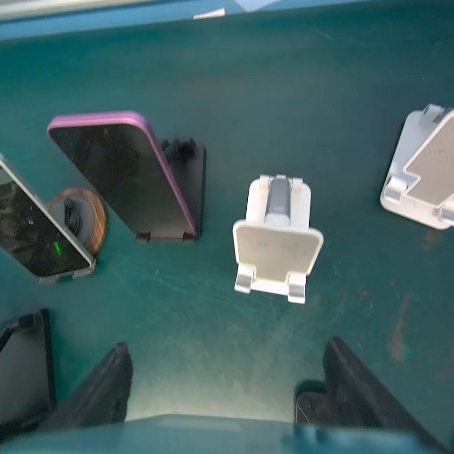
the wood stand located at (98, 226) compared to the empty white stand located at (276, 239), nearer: The empty white stand
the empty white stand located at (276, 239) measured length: 4 inches
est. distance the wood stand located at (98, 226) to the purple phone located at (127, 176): 6 inches
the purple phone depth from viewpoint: 8 inches
